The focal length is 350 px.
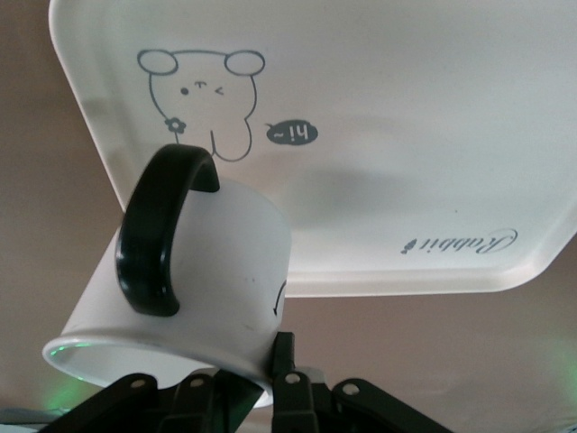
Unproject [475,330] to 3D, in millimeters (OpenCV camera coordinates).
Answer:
(191, 114, 359)

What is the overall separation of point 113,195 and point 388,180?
6.84 inches

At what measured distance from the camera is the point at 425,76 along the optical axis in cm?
17.4

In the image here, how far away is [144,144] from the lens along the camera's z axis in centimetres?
19.4

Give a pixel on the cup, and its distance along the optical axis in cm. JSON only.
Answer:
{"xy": [216, 262], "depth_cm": 13.4}

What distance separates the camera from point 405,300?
316 mm

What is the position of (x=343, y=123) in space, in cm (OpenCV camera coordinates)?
(2.9, -5.3, 19.1)

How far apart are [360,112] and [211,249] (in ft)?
0.36

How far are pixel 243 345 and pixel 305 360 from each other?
0.949 feet

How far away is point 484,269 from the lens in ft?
0.93

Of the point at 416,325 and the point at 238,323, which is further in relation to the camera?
the point at 416,325

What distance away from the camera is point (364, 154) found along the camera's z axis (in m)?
0.20

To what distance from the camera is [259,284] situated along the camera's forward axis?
145 millimetres

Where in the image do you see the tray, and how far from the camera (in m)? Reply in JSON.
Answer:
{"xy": [379, 162], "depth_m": 0.209}

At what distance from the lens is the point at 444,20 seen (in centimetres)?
15.7

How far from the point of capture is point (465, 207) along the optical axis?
23.6 cm

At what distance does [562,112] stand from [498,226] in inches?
3.45

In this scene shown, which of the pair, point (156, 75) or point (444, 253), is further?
point (444, 253)

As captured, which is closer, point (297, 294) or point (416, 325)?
point (297, 294)
